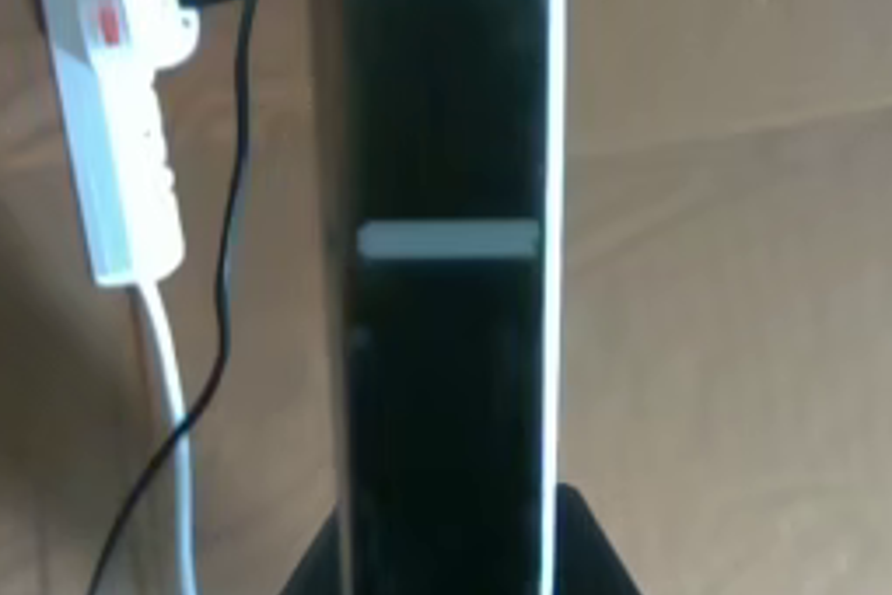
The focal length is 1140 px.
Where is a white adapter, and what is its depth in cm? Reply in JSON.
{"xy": [117, 19], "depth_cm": 52.0}
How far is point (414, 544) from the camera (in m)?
0.063
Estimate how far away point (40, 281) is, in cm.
50.5
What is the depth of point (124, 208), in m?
0.545
